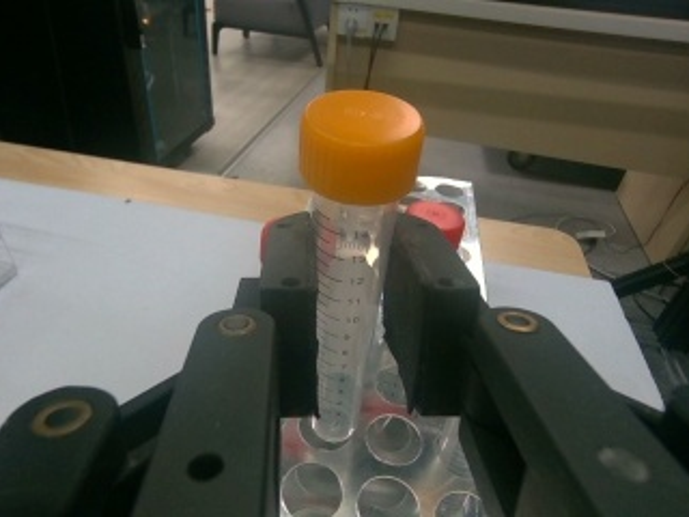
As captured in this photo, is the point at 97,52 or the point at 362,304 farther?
the point at 97,52

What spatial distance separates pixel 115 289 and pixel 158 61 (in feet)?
4.79

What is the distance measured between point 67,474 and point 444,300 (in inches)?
2.24

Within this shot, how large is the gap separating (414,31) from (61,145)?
42.32 inches

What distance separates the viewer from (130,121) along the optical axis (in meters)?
1.44

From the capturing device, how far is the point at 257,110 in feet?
8.04

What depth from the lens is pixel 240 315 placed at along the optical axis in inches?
2.93

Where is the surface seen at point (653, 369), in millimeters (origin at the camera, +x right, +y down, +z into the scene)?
(821, 296, 1291)

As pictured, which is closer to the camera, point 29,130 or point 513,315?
point 513,315

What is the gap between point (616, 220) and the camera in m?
1.86

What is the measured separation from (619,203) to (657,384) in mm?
953

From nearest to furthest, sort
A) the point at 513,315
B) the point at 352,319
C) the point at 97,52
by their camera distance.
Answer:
the point at 513,315
the point at 352,319
the point at 97,52

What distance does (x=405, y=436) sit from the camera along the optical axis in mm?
163

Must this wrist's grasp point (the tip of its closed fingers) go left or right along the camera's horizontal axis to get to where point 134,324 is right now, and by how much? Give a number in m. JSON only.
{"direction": "left", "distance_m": 0.135}

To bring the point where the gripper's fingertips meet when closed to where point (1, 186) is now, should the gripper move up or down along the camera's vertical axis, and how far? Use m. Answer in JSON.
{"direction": "up", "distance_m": 0.072}

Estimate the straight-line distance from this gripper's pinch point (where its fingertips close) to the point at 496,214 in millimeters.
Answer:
1790

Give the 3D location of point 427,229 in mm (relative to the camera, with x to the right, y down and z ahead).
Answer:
(17, -6, 97)

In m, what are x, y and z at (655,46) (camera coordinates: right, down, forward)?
(0.783, -0.536, 1.223)

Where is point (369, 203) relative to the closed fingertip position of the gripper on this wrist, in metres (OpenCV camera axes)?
(0.002, -0.016, -0.031)

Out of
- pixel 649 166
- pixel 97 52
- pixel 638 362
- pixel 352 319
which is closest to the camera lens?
pixel 352 319

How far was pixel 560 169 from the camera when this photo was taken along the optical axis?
7.123ft

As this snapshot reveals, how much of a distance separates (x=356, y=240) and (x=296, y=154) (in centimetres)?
205.8

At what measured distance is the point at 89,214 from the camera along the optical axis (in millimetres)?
378

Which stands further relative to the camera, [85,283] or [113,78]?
[113,78]

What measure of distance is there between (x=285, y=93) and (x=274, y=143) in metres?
0.71

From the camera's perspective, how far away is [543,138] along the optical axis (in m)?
1.43

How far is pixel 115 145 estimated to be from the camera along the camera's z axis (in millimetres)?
1450
